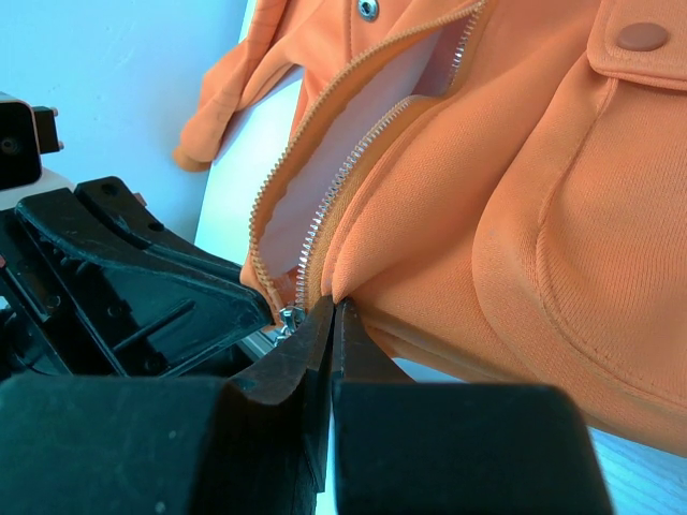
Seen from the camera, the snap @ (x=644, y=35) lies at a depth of 14.0 cm.
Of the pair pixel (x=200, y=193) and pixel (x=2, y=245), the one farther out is pixel (x=200, y=193).
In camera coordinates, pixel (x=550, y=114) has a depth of 15.1 cm.
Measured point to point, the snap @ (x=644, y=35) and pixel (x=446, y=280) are 10.6 cm apart.
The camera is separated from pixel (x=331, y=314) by 12.4 cm.
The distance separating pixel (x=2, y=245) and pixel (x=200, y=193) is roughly 53.1 cm.
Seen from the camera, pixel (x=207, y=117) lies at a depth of 57.6 cm.
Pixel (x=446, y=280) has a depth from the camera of 14.4 cm.
